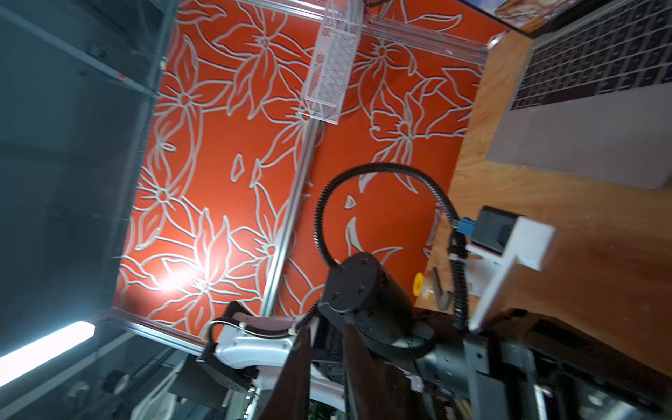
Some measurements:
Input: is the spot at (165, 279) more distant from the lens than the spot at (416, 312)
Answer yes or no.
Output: Yes
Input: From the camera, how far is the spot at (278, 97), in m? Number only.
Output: 0.717
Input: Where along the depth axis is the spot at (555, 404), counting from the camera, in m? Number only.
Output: 0.136
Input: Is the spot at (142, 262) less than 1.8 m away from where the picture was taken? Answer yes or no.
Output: Yes
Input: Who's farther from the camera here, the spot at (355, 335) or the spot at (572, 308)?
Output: spot at (572, 308)
